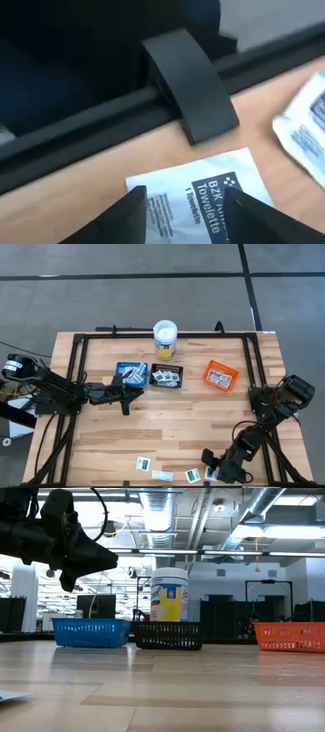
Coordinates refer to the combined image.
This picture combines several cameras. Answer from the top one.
**Which way is the flat towelette packet located at (x=197, y=220) from the hand, and how far along each of the hand's axes? Report lengths in centimeters.**
right: 0.4 centimetres, down: 1.0 centimetres, forward: 0.0 centimetres

**Relative to the gripper, how far over to the left or right is the black frame rail located at (x=61, y=134)?
1) left: 5.4 centimetres
2) right: 5.4 centimetres**
1)

**Along the gripper's pointing direction, how far is the fingertip plane from the black frame rail located at (x=61, y=134)? Report lengths in centimeters.**
1.6 centimetres

**I want to point straight at the black frame rail located at (x=61, y=134). In my camera view, up or down?
1) down
2) up**
2)

